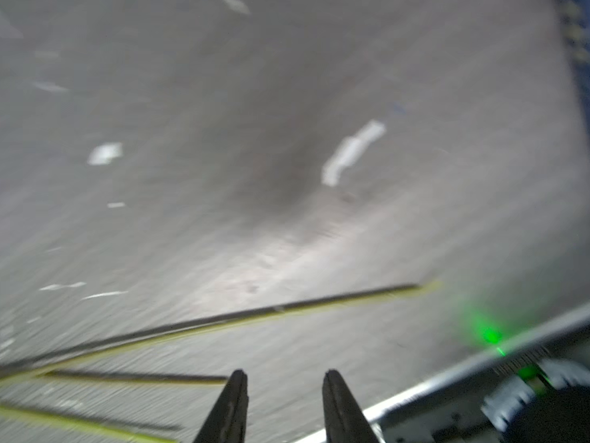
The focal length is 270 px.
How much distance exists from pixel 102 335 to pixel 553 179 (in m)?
0.258

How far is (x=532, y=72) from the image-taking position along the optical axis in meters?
0.121

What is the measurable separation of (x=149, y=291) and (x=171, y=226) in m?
0.040

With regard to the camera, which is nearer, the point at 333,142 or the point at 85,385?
the point at 333,142

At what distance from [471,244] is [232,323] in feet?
0.463

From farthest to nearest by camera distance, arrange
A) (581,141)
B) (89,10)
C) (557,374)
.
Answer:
(557,374)
(581,141)
(89,10)

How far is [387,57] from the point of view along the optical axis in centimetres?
11.6

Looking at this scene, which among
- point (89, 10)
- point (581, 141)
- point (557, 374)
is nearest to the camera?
point (89, 10)

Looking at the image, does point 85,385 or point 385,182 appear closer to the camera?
point 385,182

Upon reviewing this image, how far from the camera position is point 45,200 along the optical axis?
127 mm

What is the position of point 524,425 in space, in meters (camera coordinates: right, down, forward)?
(0.139, 0.116, 0.161)

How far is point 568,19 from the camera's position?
11.3cm

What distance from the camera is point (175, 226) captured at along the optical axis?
135mm

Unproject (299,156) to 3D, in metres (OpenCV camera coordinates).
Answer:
(0.002, -0.029, 0.127)

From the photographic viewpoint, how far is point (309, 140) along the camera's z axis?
0.125 meters

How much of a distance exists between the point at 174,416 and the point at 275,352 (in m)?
0.088

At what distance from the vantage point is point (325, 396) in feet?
0.279

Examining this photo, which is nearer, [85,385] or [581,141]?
[581,141]

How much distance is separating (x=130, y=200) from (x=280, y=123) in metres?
0.080

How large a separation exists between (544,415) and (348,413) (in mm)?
160

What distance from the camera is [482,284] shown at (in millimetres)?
156

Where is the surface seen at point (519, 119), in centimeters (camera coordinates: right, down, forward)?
(10.3, -4.4, 12.7)

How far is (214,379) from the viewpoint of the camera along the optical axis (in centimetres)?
17.0
